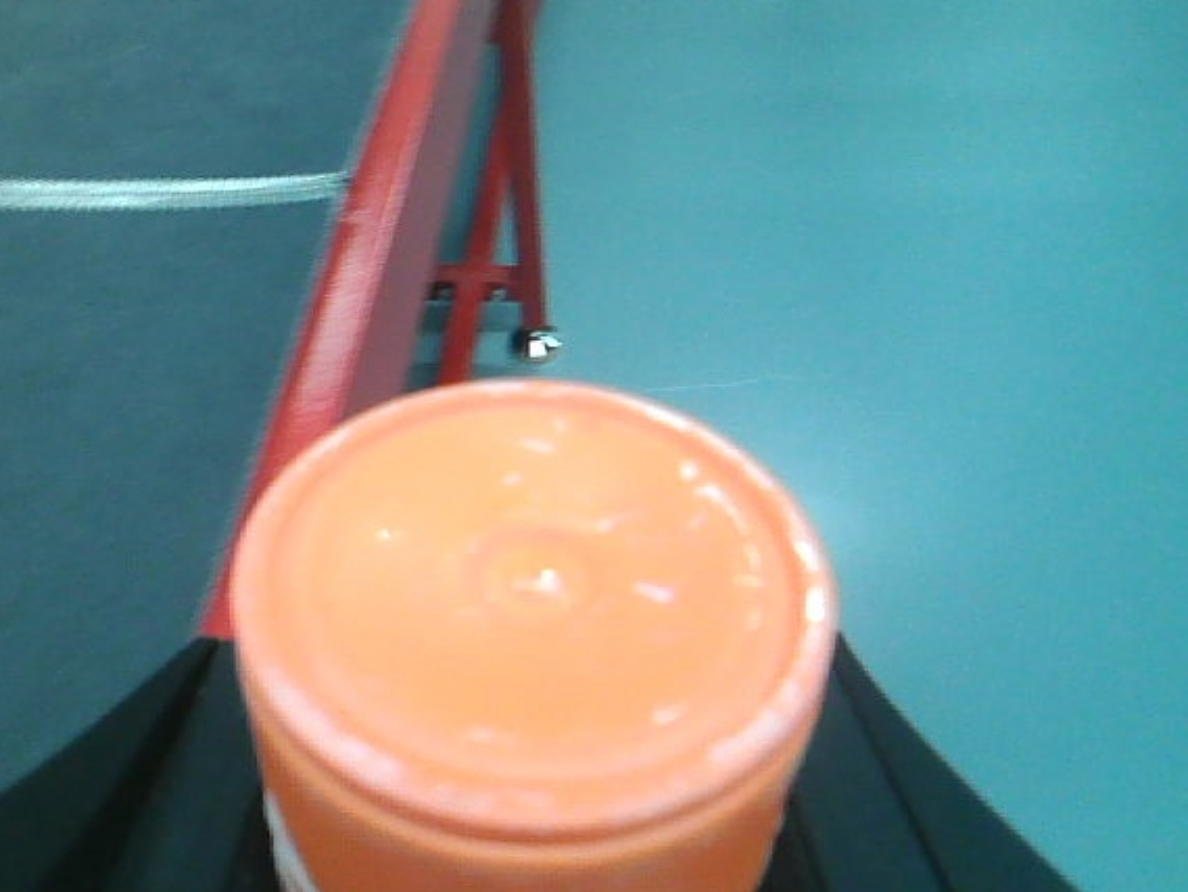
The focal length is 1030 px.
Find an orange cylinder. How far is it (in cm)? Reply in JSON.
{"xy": [529, 581], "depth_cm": 9.0}
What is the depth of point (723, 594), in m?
0.089
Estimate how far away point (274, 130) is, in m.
0.680
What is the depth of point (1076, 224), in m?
1.630
